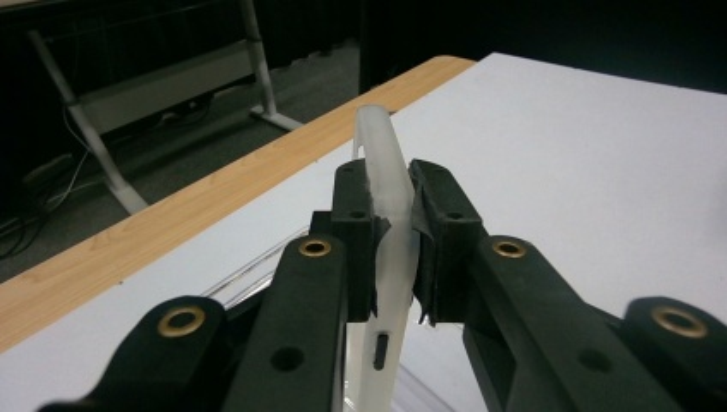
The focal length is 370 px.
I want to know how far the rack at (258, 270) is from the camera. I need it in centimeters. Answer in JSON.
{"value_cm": 27.9}
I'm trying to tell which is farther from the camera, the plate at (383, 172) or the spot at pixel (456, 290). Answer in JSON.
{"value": "plate at (383, 172)"}
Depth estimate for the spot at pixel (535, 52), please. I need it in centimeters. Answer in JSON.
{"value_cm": 104.1}
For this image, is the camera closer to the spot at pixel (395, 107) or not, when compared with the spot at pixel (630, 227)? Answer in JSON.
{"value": false}
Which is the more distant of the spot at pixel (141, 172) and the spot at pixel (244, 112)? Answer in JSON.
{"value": "spot at pixel (244, 112)"}
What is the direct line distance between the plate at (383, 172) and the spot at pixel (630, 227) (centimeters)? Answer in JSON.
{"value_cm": 28.1}
